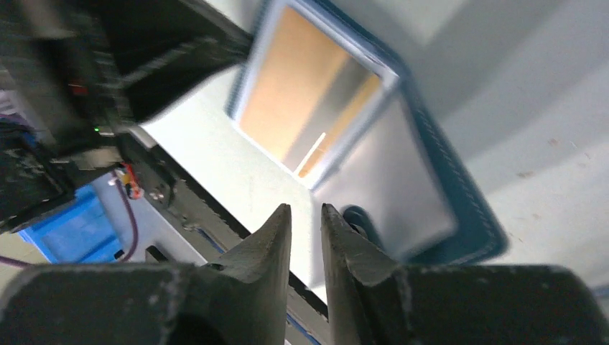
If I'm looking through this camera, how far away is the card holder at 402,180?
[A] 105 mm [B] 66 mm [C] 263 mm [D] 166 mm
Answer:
[D]
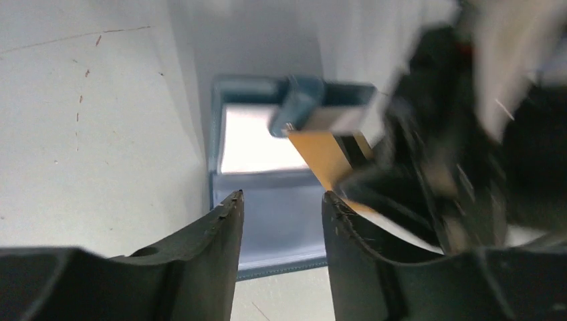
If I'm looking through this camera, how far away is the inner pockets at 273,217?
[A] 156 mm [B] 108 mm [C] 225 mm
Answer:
[C]
